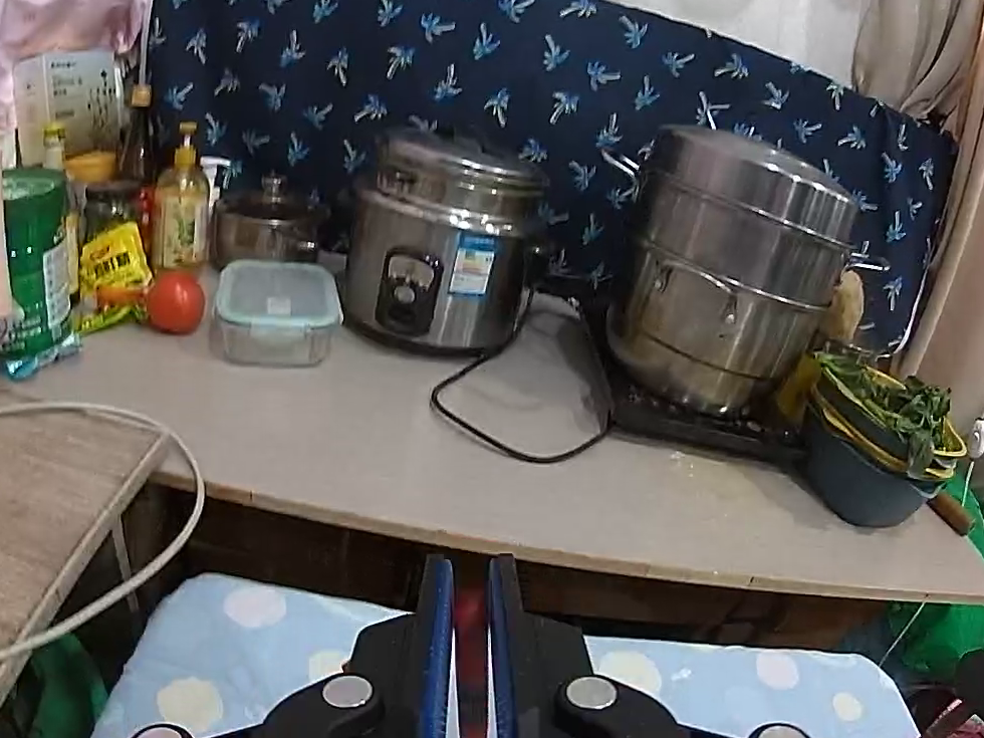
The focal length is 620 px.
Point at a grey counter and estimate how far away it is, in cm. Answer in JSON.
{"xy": [369, 443], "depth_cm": 60.8}
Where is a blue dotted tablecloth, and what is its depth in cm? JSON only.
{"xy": [228, 654], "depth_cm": 40.5}
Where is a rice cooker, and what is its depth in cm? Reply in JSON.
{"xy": [439, 252], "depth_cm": 70.9}
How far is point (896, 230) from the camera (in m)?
0.853
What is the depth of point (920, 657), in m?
0.758
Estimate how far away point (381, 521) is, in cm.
51.8
